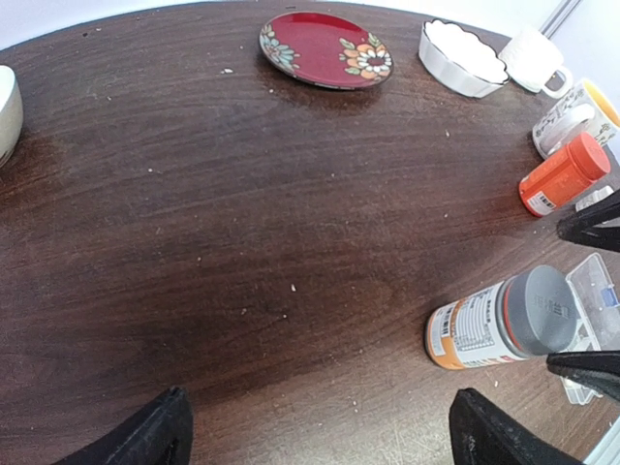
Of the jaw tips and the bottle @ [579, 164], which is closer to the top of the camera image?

The bottle @ [579, 164]

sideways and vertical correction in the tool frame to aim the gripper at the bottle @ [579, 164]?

Right: 257 mm; up: 56 mm

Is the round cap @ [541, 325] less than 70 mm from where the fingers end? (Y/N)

N

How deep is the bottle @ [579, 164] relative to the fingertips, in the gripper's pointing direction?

Approximately 197 mm

